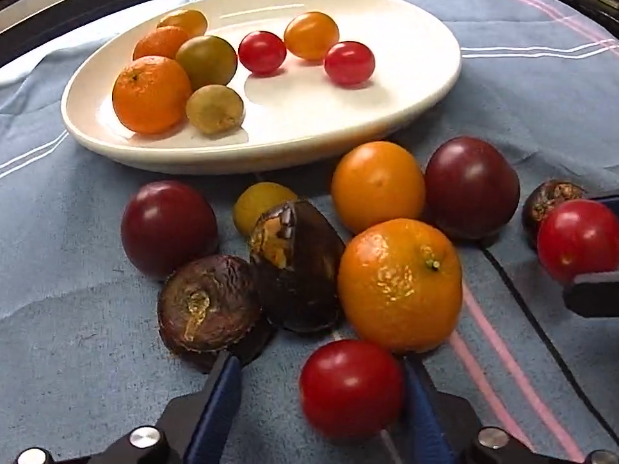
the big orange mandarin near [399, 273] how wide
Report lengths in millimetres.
I'd say 38 mm.
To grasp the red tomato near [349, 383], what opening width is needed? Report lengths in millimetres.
28 mm wide.
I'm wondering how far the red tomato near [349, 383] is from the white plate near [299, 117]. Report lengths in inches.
About 6.1 in apart.
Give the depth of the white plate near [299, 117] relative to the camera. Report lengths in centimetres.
20.4 cm or so.
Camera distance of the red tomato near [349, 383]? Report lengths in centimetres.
It's about 10.0 cm away.
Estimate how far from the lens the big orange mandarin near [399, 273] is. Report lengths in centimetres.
Maybe 11.0 cm.
